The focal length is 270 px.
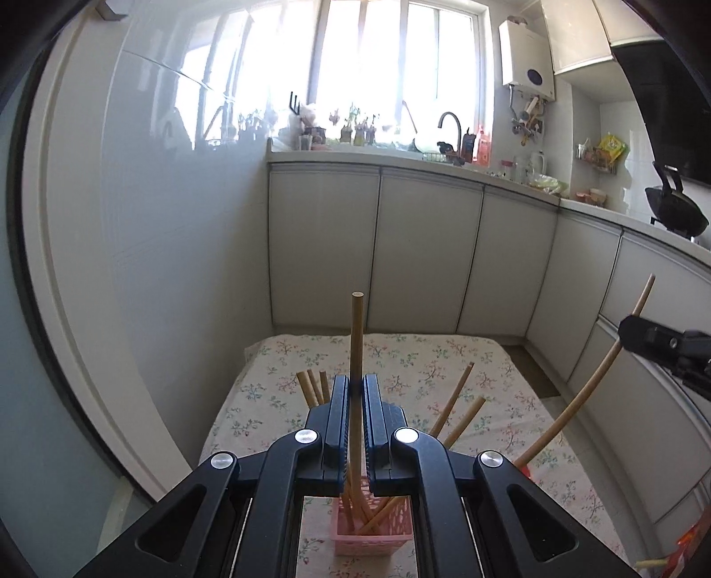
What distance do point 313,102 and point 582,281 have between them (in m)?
1.687

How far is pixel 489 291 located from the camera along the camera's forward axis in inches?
43.15

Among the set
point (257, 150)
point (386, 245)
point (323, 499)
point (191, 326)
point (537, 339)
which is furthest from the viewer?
point (537, 339)

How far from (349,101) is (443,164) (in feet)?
2.969

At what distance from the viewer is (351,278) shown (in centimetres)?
106.4

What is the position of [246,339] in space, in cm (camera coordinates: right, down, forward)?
(-36.2, 9.0, 84.4)

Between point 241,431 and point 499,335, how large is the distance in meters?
1.217

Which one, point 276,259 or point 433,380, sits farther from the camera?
point 276,259

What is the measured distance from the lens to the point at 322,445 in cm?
7.9

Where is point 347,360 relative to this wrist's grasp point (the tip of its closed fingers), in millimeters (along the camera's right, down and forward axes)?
(-19, 68, 448)

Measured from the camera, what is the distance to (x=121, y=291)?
278mm

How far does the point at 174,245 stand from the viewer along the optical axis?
407mm

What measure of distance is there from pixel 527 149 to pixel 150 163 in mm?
1867

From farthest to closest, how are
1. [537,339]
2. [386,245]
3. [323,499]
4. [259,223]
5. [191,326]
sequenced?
[537,339] → [386,245] → [259,223] → [191,326] → [323,499]

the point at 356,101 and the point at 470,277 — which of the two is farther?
the point at 356,101

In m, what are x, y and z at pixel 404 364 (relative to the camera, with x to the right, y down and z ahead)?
(0.103, 0.113, 0.580)

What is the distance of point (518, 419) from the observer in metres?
0.436

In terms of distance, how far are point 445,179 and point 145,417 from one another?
1.061 m

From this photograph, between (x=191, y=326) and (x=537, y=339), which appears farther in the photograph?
(x=537, y=339)

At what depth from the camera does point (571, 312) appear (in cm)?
87.3

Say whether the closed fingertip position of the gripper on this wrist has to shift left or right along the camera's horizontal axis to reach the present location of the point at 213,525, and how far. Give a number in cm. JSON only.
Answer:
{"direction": "left", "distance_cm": 3.3}

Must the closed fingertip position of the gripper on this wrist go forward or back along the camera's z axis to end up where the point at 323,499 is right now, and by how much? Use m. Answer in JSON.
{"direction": "forward", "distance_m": 0.165}

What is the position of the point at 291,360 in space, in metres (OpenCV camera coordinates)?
(-0.138, 0.102, 0.562)

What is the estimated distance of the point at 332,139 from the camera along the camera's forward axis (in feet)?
4.339

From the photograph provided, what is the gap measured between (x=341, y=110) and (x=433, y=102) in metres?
0.577

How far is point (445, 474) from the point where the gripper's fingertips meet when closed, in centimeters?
7.4

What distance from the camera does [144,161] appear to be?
27.0cm
